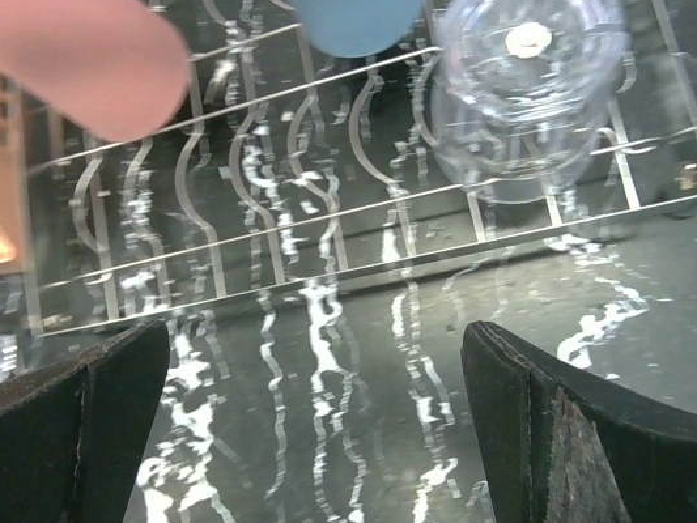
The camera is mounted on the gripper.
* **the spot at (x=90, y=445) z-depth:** 9.8 cm
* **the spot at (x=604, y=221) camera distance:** 30.3 cm
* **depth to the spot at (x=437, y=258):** 32.4 cm
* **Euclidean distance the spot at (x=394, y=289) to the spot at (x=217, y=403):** 14.3 cm
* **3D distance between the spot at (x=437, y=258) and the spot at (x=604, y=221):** 10.0 cm
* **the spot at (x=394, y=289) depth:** 32.8 cm
